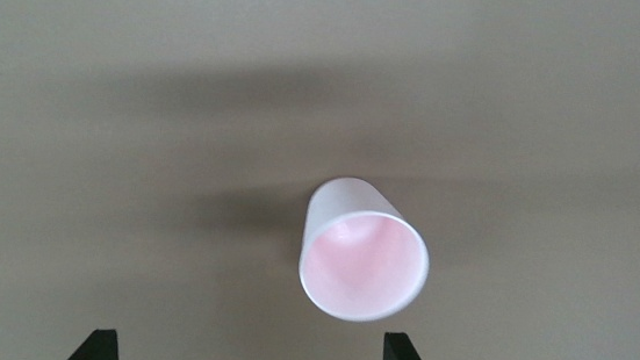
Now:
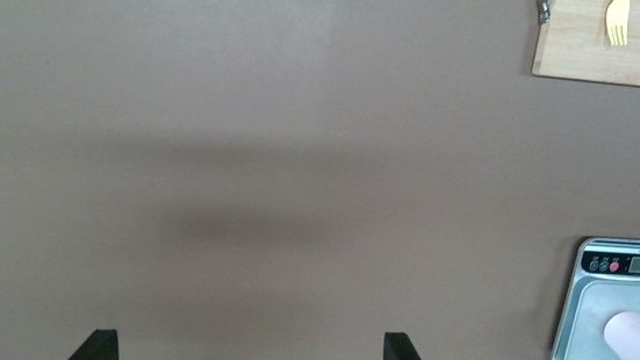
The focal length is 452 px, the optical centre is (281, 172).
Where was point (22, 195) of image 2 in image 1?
[1, 239]
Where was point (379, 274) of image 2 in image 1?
[562, 297]
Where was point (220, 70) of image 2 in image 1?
out of view
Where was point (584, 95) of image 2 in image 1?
out of view
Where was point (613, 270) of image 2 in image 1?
out of view
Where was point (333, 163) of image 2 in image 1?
[491, 134]
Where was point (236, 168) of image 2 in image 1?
[327, 162]
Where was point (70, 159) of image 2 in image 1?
[60, 178]
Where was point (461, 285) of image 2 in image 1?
out of view
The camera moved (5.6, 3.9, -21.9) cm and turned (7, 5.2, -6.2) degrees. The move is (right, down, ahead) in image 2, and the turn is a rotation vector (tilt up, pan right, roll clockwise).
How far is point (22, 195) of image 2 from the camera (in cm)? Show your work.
Same point in image 1: (1, 239)
Lens distortion: small
Without the rotation = (1, 239) rotated by (-7, -5.2, 6.2) degrees = (-76, 267)
Parallax in x = -76 - 22 = -98 px
Pixels from centre = -76 - 281 = -357 px
Depth = (focal length * move right - pixels from centre * move ahead) / parallax = (452 * 5.6 - (-357) * (-21.9)) / (-98) = (2531.2 - 7818.3) / (-98) = -5287.1 / (-98) = 54.0 cm
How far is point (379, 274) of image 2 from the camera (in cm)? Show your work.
Same point in image 1: (562, 297)
Lens distortion: small
Without the rotation = (562, 297) rotated by (-7, -5.2, 6.2) degrees = (501, 379)
Parallax in x = 501 - 379 = 122 px
Pixels from centre = 501 - 281 = 220 px
Depth = (focal length * move right - pixels from centre * move ahead) / parallax = (452 * 5.6 - 220 * (-21.9)) / 122 = (2531.2 - (-4818)) / 122 = 7349.2 / 122 = 60.2 cm
